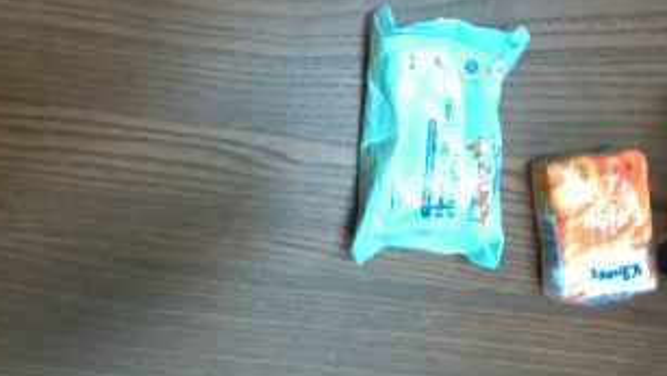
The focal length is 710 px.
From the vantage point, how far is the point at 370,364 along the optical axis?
1.275 ft

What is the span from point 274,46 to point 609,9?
18.5 cm

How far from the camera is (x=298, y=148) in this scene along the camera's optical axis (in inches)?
14.59

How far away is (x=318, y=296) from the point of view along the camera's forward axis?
14.96 inches

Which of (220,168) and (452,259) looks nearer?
(220,168)

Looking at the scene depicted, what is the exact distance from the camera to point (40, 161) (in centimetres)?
34.9

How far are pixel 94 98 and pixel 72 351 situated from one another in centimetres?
13.1

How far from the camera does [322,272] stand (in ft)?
1.244

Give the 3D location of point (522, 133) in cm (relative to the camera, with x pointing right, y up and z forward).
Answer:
(10.2, 3.0, 39.1)

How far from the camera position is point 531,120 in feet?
1.282

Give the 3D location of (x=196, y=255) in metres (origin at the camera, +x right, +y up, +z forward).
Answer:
(-0.072, -0.035, 0.367)

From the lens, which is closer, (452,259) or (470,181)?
(470,181)

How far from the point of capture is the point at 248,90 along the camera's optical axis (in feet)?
1.192

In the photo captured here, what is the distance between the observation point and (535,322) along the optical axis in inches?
15.84

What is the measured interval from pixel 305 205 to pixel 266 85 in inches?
2.59

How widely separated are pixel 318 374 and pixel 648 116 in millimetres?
232

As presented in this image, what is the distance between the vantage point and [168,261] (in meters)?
0.365

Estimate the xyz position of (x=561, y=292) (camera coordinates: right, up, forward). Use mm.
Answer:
(118, -54, 378)

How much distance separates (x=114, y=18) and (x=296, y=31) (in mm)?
93

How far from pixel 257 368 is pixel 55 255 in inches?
4.77

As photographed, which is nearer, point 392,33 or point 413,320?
point 392,33
